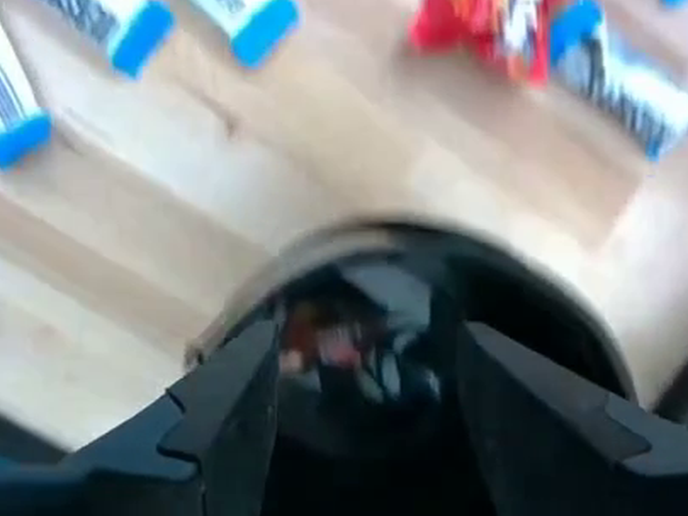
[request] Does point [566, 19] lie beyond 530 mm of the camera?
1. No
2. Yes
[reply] 1
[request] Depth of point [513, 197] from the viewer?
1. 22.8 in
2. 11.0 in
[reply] 2
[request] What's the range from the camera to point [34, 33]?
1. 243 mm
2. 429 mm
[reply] 1
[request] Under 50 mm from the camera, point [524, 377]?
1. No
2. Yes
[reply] 1
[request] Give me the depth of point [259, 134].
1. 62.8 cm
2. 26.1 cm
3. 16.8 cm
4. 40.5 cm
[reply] 2
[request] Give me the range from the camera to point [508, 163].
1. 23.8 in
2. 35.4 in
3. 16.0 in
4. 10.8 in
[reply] 4
